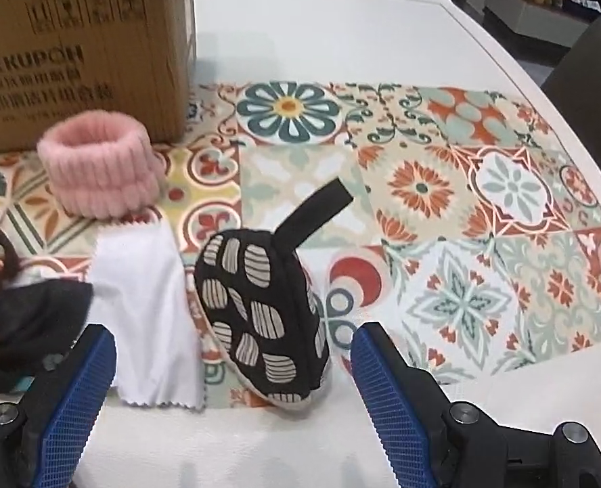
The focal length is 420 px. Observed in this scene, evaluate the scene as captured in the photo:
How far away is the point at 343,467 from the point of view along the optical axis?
0.19 m

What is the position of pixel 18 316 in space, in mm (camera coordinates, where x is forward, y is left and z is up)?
(188, 151, -43)

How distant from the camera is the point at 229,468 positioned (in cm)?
18.2

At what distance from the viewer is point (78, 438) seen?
0.08 m

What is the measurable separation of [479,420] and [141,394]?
0.17m

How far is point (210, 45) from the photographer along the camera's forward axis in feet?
1.33

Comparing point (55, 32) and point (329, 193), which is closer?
point (329, 193)

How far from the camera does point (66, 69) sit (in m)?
0.23

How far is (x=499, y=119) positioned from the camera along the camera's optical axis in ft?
1.22

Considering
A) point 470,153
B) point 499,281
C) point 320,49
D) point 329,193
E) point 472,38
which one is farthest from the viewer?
point 472,38

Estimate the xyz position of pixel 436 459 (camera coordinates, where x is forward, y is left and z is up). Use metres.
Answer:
(0.071, -0.028, -0.042)

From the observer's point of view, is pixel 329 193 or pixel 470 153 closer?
pixel 329 193

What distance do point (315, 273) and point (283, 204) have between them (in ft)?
0.19

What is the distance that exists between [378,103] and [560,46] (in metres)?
2.37

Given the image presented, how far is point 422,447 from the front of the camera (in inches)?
2.92

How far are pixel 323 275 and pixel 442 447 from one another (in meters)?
0.18

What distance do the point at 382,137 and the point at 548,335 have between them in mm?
202

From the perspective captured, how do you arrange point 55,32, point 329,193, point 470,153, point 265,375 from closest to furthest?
point 329,193 → point 265,375 → point 55,32 → point 470,153

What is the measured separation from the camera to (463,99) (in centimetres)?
38.5

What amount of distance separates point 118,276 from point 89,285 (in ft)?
0.06

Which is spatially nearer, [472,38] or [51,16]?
[51,16]

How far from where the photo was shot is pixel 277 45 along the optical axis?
413mm

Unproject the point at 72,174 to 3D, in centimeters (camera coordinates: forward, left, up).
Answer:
(22.9, 14.1, 4.3)
